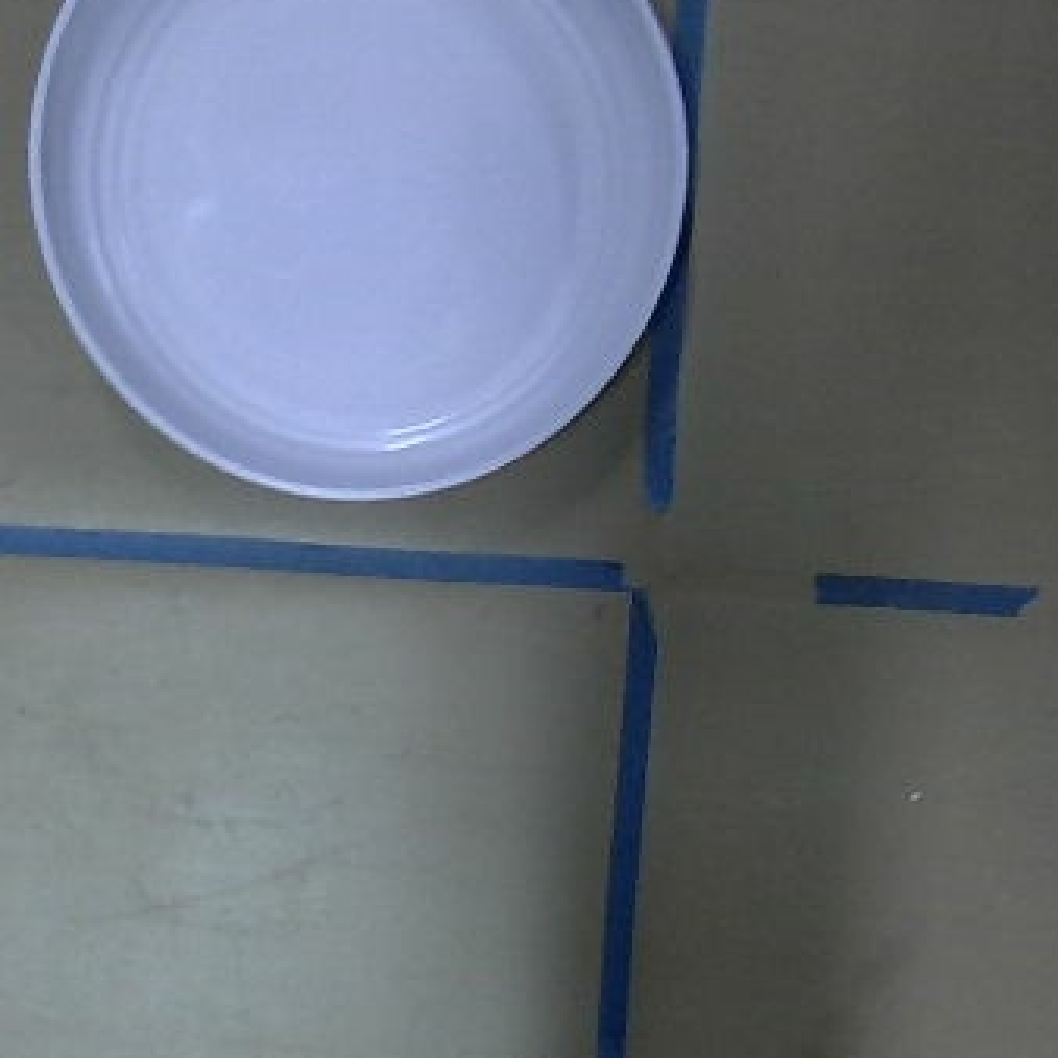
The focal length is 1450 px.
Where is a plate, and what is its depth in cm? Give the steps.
Position in the image: (358, 220)
Edge pixels: (39, 239), (674, 239)
Size in the image = 674 − 39 = 635 px
Physical size ≈ 19.8 cm
Distance from the camera = focal length × physical size ÷ size in the image = 1450 × 19.8 ÷ 635 = 45.2 cm
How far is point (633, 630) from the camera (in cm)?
49.1
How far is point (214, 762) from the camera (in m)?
0.500
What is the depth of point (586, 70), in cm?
45.7
